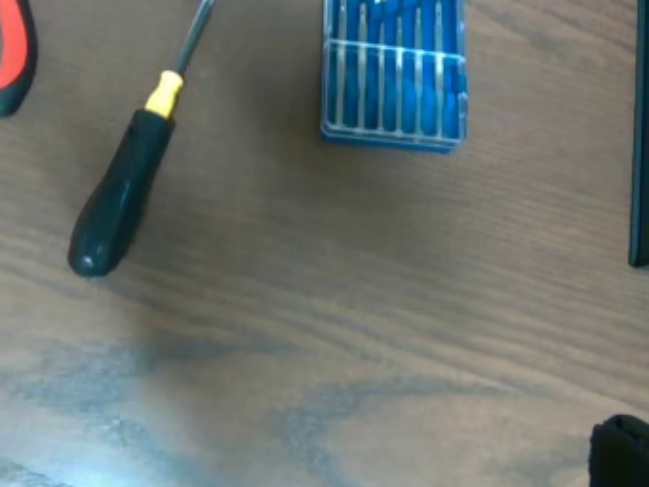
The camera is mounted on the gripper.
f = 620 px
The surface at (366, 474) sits 271 millimetres from the camera.
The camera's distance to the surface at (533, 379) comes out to 296 millimetres.
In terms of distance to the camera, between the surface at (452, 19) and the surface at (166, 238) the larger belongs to the surface at (452, 19).
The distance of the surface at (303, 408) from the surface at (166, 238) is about 96 millimetres.
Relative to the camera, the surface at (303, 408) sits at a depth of 271 millimetres.
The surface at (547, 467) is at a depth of 289 millimetres.
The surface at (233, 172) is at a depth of 286 millimetres.
